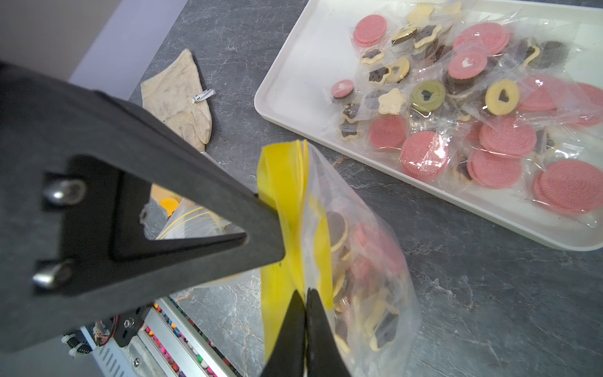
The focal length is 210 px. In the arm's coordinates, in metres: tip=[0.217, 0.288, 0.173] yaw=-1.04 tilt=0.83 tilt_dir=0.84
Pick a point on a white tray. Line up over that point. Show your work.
White tray: pixel (317, 59)
Spot straight below the gripper: (348, 276)
Offset right in the picture ≈ -0.030 m
Offset up in the picture ≈ 0.288 m
Picture right, in the arm's axes = (cos(yaw), sin(yaw)) = (cos(-1.04), sin(-1.04)) = (0.506, -0.862)
Picture up, in the arm's axes = (-sin(yaw), cos(yaw)) = (0.862, 0.506)
Move = offset right × picture right + offset up × picture up = -0.030 × (0.506, -0.862) + 0.288 × (0.862, 0.506) = (0.233, 0.172) m
Goal = tip + move = (0.217, 0.288) + (0.233, 0.172) = (0.450, 0.460) m
Length of the move = √(0.233² + 0.172²) = 0.290 m
Already lined up (within 0.02 m)? 0.290 ≥ 0.02, so no
